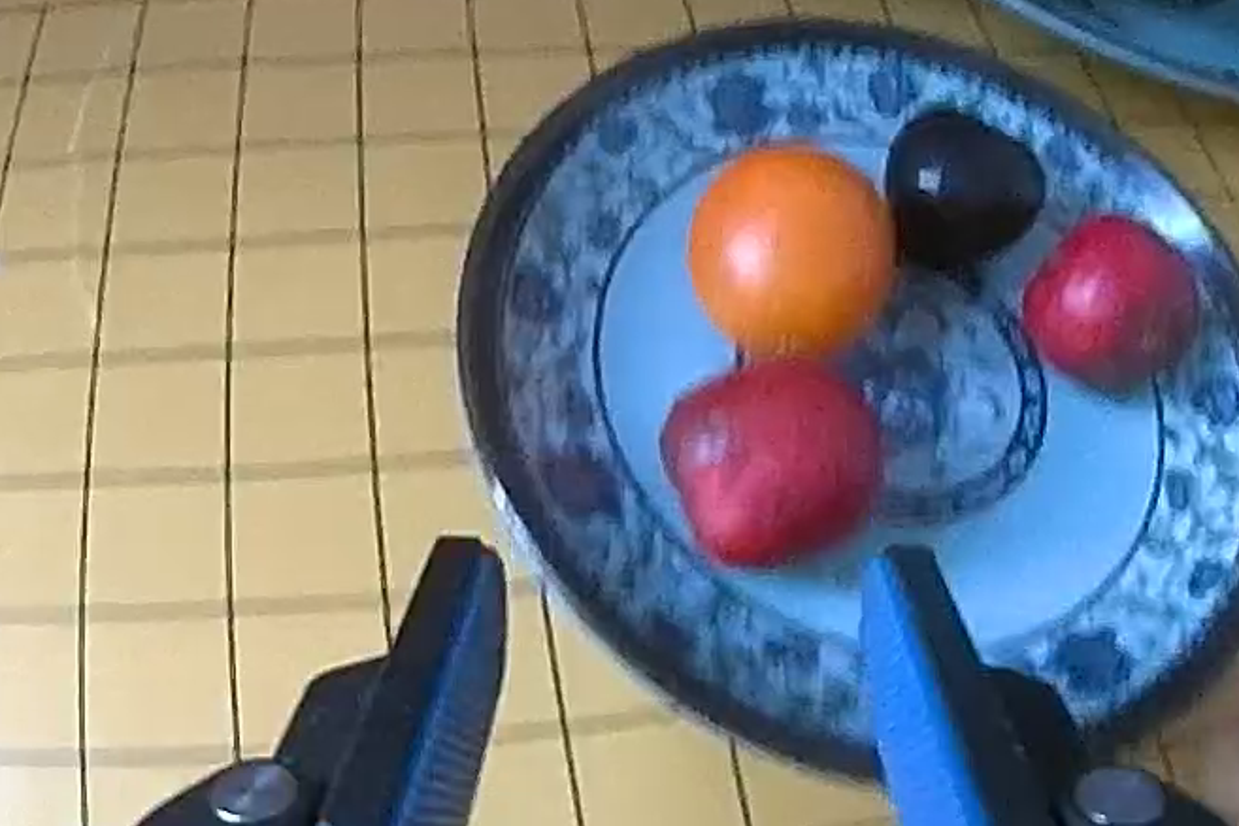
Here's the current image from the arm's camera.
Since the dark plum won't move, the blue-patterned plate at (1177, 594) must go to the left in the image to meet it.
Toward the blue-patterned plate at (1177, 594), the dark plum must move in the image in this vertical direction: down.
